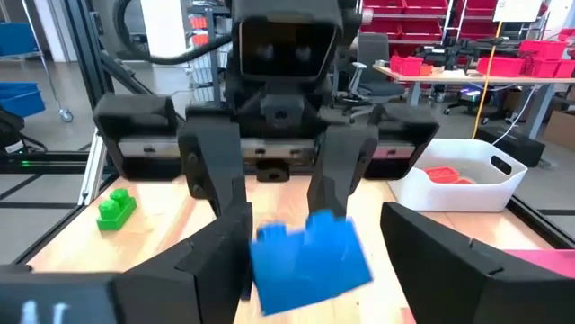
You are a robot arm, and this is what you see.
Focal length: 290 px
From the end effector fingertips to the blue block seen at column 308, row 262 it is 3 cm.
